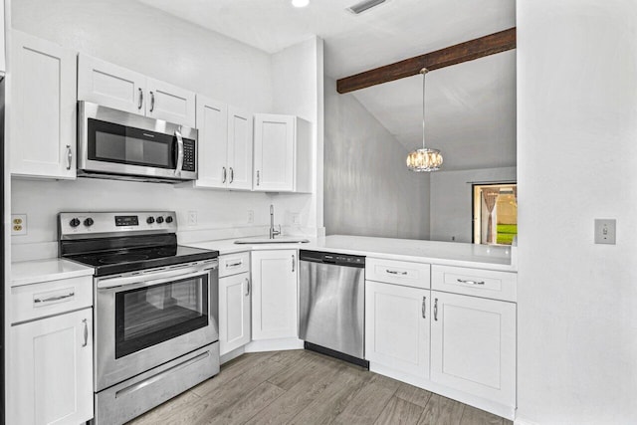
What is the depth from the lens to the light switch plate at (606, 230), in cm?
159.5
